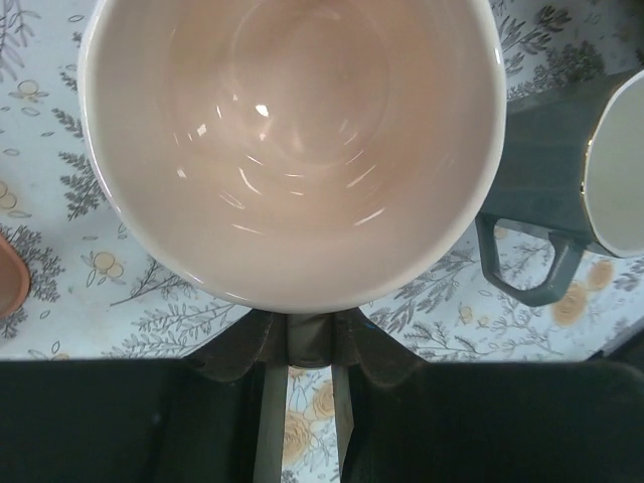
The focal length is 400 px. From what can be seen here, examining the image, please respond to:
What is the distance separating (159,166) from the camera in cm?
10.9

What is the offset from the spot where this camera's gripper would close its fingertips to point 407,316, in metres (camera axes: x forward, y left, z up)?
(0.133, -0.068, -0.033)

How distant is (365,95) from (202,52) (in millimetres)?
51

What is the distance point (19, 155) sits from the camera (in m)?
0.191

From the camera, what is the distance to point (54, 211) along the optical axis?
200mm

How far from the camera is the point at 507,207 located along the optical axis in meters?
0.212

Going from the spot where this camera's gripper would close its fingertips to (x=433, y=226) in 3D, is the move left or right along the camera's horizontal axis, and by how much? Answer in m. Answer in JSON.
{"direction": "right", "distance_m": 0.032}

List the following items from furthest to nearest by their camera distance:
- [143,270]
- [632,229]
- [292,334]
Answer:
1. [143,270]
2. [632,229]
3. [292,334]

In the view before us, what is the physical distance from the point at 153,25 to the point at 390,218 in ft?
0.258

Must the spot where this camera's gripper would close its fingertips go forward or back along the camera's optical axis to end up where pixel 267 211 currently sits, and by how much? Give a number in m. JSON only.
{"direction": "back", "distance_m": 0.025}

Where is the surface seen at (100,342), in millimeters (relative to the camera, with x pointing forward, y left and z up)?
(219, 120, -54)

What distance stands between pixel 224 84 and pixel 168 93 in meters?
0.020

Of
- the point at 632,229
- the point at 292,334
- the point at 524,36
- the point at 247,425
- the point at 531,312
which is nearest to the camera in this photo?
the point at 247,425

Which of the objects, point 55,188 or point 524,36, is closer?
point 55,188

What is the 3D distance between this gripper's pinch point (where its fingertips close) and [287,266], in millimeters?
42

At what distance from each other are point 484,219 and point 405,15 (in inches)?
6.40

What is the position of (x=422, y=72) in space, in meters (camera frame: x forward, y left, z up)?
(0.109, -0.030, 0.048)

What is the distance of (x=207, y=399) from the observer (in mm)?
42

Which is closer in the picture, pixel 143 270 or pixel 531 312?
pixel 143 270

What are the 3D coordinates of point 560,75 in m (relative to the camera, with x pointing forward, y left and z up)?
(0.287, -0.182, 0.125)

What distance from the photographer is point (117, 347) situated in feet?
0.729

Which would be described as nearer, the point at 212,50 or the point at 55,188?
the point at 212,50

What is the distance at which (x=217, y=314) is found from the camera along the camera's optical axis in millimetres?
238

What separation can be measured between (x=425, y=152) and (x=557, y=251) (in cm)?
12.0

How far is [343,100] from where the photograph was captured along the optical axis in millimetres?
128

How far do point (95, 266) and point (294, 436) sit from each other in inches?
6.68

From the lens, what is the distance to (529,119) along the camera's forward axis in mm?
199
